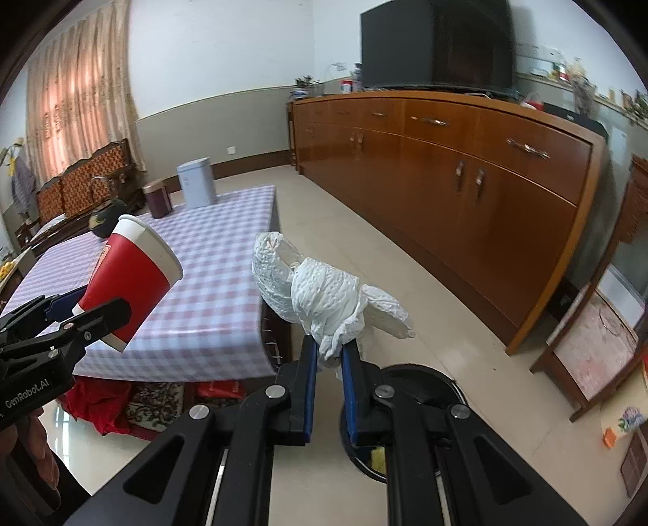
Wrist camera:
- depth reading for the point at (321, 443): 535 mm.
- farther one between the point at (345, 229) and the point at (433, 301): The point at (345, 229).
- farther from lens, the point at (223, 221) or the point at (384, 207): The point at (384, 207).
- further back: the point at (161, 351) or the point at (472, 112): The point at (472, 112).
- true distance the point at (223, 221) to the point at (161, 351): 323 mm.
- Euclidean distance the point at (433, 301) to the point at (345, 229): 681 mm.
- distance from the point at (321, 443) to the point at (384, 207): 1093 mm.
